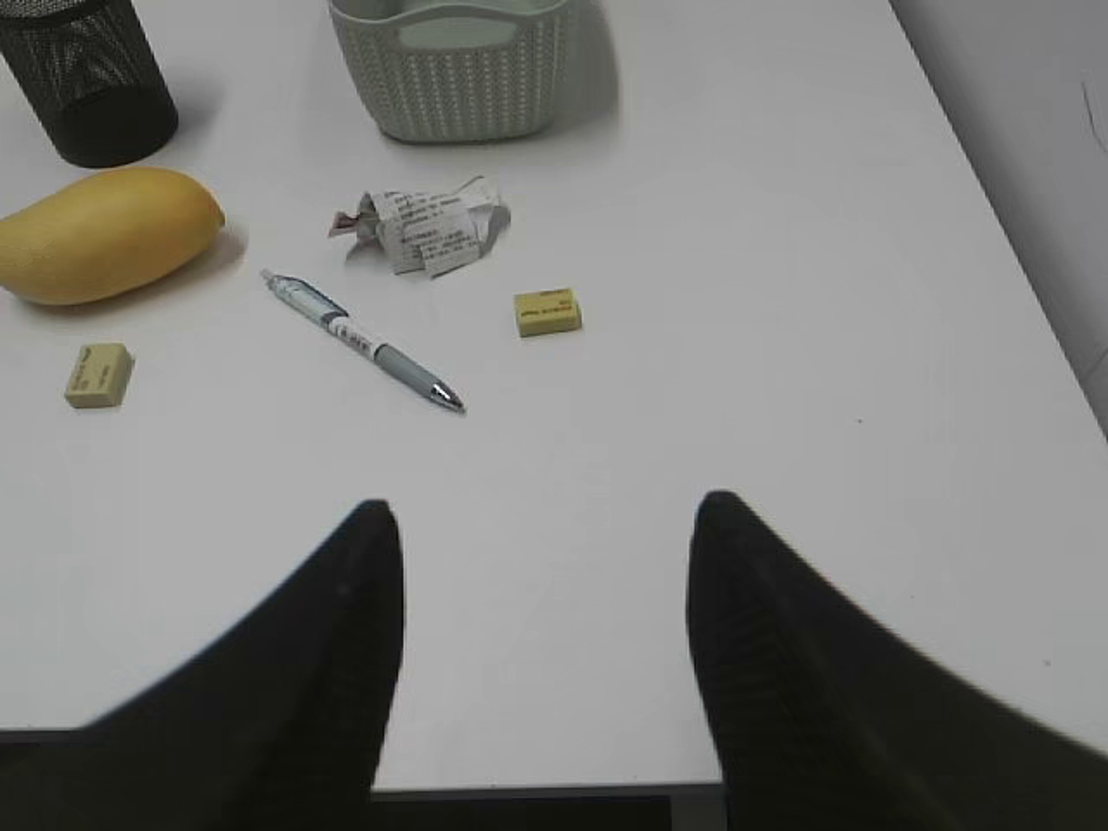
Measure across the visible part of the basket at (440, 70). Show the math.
True span: about 12.6 cm
Opposite edges: (350, 70), (565, 70)
Span in pixels = 565 - 350 = 215 px
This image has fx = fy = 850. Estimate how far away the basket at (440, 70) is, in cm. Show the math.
Distance = focal length * true span / span in pixels = 850 * 12.6 / 215 = 49.8 cm
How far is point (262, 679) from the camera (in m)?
0.08
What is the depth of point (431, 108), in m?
0.51
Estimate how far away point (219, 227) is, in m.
0.48
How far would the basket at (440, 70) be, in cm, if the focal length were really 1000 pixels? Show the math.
Distance = focal length * true span / span in pixels = 1000 * 12.6 / 215 = 58.6 cm
